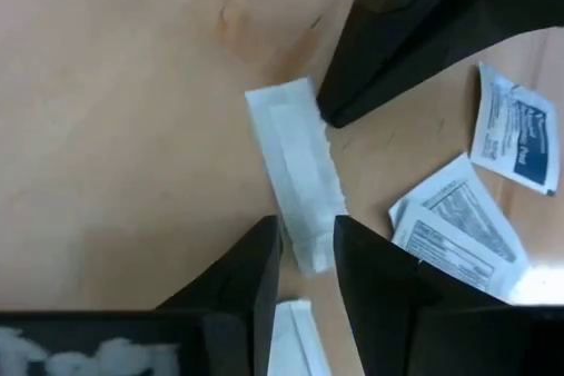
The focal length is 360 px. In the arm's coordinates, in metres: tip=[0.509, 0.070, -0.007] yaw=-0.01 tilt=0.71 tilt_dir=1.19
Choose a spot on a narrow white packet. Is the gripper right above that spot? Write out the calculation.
Narrow white packet: at (288, 125)
Spot straight below the gripper: (308, 239)
Error right in the image ≈ -0.006 m
Error up in the image ≈ 0.037 m
Image right, in the arm's axes = (cos(yaw), sin(yaw)) = (cos(-0.01), sin(-0.01)) = (1.000, -0.010)
Image up, in the arm's axes = (-sin(yaw), cos(yaw)) = (0.010, 1.000)
Move = error right * image right + error up * image up = -0.006 * (1.000, -0.010) + 0.037 * (0.010, 1.000) = (-0.006, 0.037) m
New position = tip + move = (0.509, 0.070) + (-0.006, 0.037) = (0.503, 0.107) m
Length of the move = sqrt((-0.006)^2 + 0.037^2) = 0.037 m
Lined up (within 0.02 m)? 0.037 >= 0.02, so no
